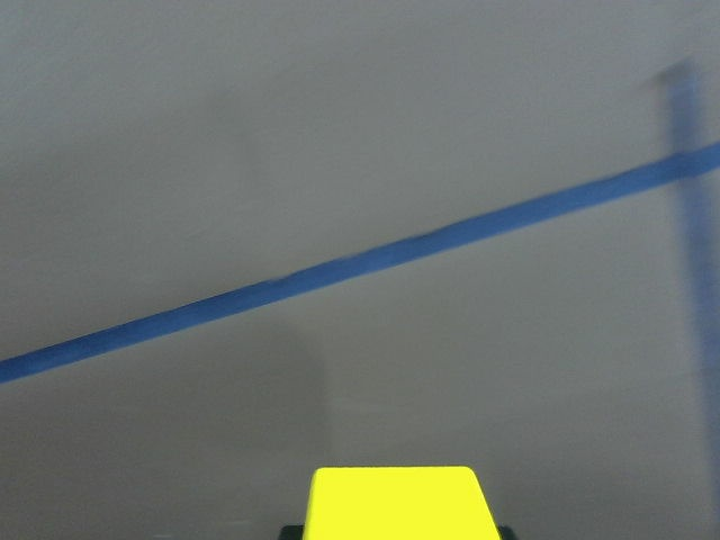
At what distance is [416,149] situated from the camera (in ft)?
0.63

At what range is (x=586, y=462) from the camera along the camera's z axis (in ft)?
0.68

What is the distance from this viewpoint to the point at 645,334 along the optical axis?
19.9 centimetres

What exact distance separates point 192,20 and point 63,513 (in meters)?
0.21

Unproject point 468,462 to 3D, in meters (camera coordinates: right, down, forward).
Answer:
(0.043, 0.076, 0.210)

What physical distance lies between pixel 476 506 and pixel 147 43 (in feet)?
0.62

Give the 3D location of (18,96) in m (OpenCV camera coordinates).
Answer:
(-0.129, -0.067, 0.197)

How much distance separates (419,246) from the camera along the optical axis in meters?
0.20

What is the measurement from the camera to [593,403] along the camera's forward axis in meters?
0.20

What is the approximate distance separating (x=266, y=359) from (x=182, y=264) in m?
0.05

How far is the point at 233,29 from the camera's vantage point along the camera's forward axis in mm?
189

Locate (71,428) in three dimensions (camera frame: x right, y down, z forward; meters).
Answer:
(-0.119, 0.064, 0.215)

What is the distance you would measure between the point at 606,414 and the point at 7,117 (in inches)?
10.13

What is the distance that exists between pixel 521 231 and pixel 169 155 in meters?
0.14

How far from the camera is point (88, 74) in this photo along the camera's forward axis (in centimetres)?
19.4

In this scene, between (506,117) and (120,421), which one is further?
(120,421)

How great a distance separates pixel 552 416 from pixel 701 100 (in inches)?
5.04

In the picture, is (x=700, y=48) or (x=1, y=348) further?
(x=1, y=348)

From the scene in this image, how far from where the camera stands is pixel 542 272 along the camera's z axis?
0.20 metres

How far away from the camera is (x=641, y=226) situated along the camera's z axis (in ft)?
0.63

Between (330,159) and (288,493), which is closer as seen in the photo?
(330,159)
